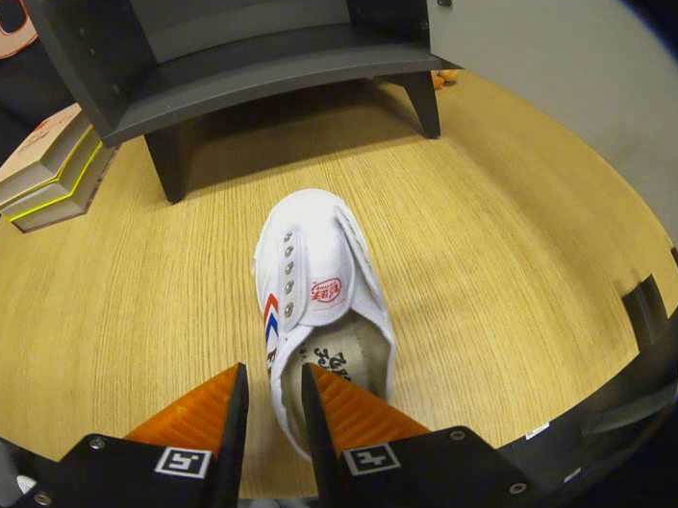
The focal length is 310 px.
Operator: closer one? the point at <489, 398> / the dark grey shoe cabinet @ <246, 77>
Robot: point at <489, 398>
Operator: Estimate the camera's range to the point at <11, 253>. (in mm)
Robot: 292
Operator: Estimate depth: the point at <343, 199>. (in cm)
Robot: 29.3
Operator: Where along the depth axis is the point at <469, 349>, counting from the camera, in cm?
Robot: 20.0
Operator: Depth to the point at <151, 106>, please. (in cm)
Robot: 22.8
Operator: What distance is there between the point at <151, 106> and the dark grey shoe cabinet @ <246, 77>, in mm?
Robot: 97
